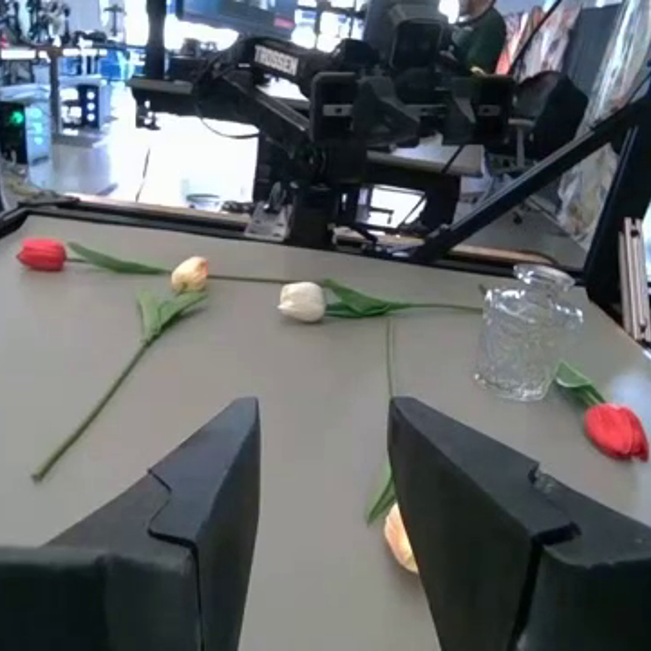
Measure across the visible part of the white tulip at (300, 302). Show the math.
True size ≈ 4.3 cm
Edges: (279, 302), (324, 302)
Size in pixels = 324 - 279 = 45 px
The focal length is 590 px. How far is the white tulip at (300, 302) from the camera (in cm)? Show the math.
Distance = focal length × true size / size in pixels = 590 × 4.3 / 45 = 56.4 cm
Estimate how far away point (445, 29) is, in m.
0.526
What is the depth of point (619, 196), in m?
0.672
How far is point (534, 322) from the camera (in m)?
0.434
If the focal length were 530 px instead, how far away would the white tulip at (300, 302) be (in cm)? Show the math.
Distance = focal length × true size / size in pixels = 530 × 4.3 / 45 = 50.6 cm
